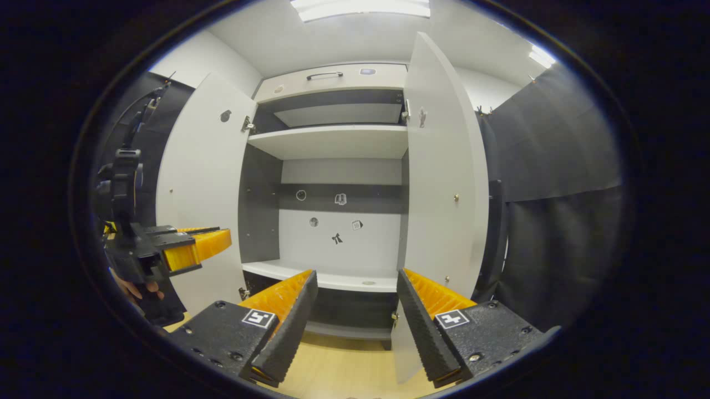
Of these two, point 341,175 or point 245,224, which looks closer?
point 245,224

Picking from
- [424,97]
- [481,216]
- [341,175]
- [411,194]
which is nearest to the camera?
[481,216]

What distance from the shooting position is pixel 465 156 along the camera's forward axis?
14.0 centimetres

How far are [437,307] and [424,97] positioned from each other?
0.329m

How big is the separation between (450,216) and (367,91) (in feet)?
1.554

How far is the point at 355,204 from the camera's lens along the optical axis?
691 mm

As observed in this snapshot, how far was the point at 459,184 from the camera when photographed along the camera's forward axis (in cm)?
15.6

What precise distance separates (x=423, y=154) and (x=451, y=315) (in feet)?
0.931

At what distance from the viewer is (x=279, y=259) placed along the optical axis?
0.716m

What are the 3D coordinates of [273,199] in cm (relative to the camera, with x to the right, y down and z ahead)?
(-34.2, -2.2, 68.1)

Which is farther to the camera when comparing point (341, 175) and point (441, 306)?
point (341, 175)

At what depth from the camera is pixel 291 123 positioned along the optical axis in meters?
0.643

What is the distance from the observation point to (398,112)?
0.538 meters

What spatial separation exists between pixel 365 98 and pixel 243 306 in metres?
0.602

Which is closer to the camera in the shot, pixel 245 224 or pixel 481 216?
pixel 481 216

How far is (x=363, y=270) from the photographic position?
2.122 feet

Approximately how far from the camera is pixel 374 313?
50.8 cm

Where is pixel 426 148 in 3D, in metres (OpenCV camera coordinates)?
(0.116, -0.105, 0.265)

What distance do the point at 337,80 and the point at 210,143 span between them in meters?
0.433

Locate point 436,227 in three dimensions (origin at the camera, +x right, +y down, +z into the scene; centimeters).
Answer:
(10.7, 3.6, 21.9)

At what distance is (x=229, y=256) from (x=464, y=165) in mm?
612

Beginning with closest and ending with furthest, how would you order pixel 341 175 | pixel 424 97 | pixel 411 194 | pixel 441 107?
pixel 441 107
pixel 424 97
pixel 411 194
pixel 341 175

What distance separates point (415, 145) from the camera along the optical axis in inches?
13.47
